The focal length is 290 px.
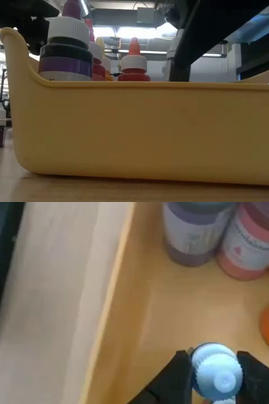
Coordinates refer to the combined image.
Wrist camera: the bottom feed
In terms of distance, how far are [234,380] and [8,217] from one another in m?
0.178

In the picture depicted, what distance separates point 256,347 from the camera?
16.9 centimetres

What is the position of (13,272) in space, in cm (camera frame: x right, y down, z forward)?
(-7.4, -1.9, 20.0)

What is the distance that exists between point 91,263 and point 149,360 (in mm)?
72

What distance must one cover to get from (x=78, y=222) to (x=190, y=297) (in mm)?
88

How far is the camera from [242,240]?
5.43 inches

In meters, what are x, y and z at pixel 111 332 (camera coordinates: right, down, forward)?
(-0.010, 0.014, 0.141)

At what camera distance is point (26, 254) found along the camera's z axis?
0.202m

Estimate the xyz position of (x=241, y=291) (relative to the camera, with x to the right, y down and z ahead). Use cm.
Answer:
(6.7, -0.8, 17.8)

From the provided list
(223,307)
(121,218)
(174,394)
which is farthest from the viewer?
(121,218)

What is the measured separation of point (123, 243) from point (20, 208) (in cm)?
10.4

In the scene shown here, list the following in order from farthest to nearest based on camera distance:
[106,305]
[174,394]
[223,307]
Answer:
[223,307] → [106,305] → [174,394]

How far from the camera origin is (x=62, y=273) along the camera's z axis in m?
0.196

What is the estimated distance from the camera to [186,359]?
0.310 ft

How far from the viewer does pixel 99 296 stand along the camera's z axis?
189mm

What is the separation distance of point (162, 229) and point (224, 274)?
47 mm

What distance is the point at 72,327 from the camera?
187 millimetres

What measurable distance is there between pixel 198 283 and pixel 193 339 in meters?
0.036

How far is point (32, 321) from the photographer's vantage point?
0.626ft

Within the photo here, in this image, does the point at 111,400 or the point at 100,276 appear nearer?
the point at 111,400

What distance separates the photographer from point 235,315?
175 millimetres

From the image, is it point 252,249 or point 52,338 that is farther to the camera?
point 52,338
